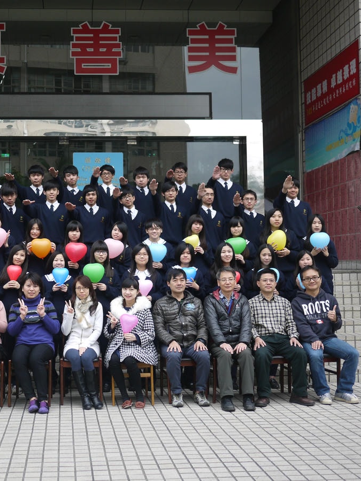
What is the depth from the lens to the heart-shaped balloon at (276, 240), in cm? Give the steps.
Edge pixels: (276, 229), (276, 251)
Real size across the line of sight: about 23.8 cm
Size in pixels = 251 - 229 = 22 px
Focal length: about 740 px
Depth = focal length * real size / size in pixels = 740 * 23.8 / 22 = 800.5 cm
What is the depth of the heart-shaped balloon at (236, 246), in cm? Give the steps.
Edge pixels: (225, 241), (248, 241)
Real size across the line of sight: about 25.6 cm
Size in pixels = 248 - 225 = 23 px
Depth = focal length * real size / size in pixels = 740 * 25.6 / 23 = 823.7 cm
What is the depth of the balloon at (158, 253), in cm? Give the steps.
Edge pixels: (157, 243), (157, 262)
Real size across the line of sight: about 21.7 cm
Size in pixels = 262 - 243 = 19 px
Depth = focal length * real size / size in pixels = 740 * 21.7 / 19 = 845.2 cm
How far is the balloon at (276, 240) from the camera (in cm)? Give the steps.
Edge pixels: (276, 229), (276, 251)
Real size across the line of sight: about 23.8 cm
Size in pixels = 251 - 229 = 22 px
Depth = focal length * real size / size in pixels = 740 * 23.8 / 22 = 800.5 cm
